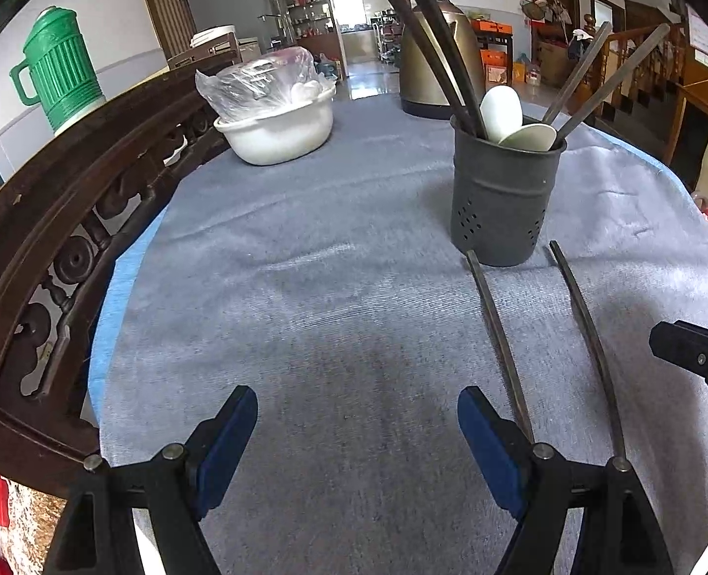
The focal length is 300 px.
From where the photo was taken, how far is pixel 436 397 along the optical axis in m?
0.170

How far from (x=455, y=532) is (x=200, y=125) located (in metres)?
0.772

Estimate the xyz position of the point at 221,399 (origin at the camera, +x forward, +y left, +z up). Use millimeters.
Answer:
(189, 94, -78)

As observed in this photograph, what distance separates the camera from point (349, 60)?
12.170 ft

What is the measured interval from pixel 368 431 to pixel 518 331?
12.2 centimetres

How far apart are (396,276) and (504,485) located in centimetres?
18.3

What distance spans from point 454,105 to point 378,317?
0.154 metres

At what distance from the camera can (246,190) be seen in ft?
1.223

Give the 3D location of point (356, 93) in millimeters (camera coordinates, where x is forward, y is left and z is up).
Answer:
(2823, -32, 2135)

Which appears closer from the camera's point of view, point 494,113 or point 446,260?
point 494,113

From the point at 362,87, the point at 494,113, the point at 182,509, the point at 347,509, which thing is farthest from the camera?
the point at 362,87

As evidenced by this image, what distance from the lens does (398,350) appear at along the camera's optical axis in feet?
0.639

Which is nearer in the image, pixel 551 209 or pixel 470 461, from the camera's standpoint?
pixel 470 461

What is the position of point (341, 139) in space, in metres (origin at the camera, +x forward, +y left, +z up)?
(0.435, 0.020, 0.234)

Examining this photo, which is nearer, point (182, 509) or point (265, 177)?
point (182, 509)

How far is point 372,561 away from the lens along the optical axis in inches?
4.40

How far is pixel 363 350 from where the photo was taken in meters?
0.199

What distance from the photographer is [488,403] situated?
0.093m

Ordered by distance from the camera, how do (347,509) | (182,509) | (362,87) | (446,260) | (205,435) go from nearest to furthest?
(182,509) → (205,435) → (347,509) → (446,260) → (362,87)

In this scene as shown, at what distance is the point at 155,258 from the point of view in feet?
1.022

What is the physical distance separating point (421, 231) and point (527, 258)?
3.83 inches

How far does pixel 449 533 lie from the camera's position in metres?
0.116

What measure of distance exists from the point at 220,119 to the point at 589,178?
0.540m
